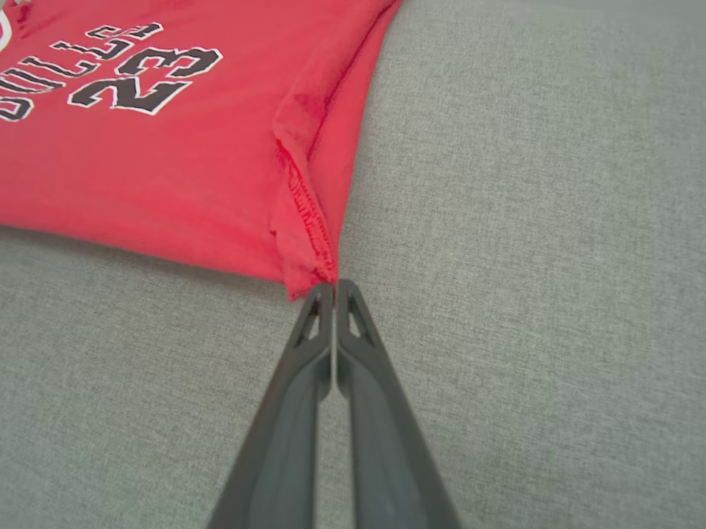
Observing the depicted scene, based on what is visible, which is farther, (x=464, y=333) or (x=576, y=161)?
(x=576, y=161)

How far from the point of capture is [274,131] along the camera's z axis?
0.18 metres

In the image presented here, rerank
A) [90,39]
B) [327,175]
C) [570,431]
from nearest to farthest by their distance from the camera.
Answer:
1. [570,431]
2. [327,175]
3. [90,39]

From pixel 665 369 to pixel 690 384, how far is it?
1.1 cm

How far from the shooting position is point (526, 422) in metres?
0.16

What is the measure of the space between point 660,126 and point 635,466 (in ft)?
0.61

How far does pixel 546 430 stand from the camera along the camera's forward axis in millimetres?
160

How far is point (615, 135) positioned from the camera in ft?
0.71

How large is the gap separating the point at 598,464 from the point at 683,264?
0.346 feet

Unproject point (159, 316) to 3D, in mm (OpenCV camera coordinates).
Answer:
(-103, 28, 186)

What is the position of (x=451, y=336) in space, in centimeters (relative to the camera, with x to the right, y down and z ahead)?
(4.6, 3.4, 17.5)

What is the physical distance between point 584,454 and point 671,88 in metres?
0.23

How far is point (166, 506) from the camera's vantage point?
0.16 m

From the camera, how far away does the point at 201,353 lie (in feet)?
0.58

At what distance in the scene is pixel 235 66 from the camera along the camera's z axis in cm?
23.8

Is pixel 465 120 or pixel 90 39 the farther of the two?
pixel 90 39

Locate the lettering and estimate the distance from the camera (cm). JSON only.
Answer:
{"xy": [85, 73], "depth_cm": 24.6}

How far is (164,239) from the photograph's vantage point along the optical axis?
0.17m
